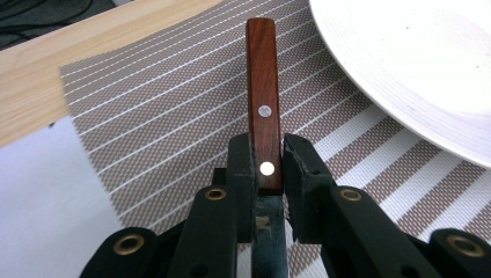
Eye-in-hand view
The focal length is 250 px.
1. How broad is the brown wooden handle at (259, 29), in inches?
Around 0.5in across.
